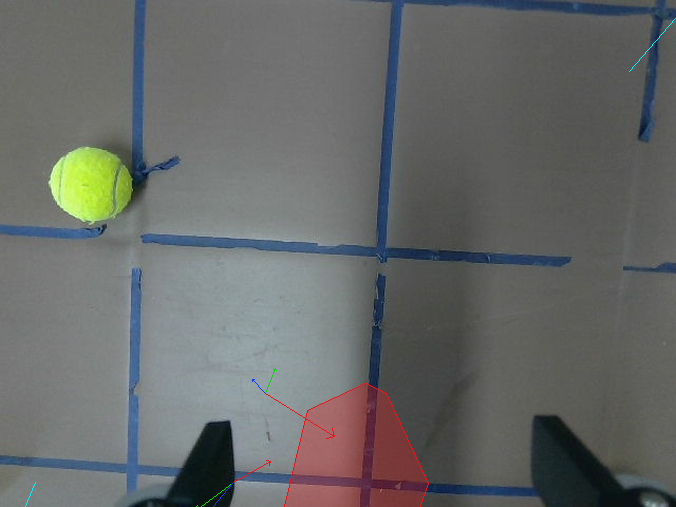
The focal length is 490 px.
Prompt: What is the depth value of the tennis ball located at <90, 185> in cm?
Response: 41.5

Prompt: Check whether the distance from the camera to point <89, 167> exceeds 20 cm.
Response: yep

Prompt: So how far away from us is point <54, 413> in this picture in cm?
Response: 49.5

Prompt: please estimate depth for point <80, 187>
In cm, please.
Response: 41.3

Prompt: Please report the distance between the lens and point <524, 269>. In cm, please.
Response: 47.8

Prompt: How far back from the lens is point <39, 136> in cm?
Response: 46.7

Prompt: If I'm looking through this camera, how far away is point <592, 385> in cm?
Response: 49.0

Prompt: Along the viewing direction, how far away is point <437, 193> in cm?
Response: 47.1

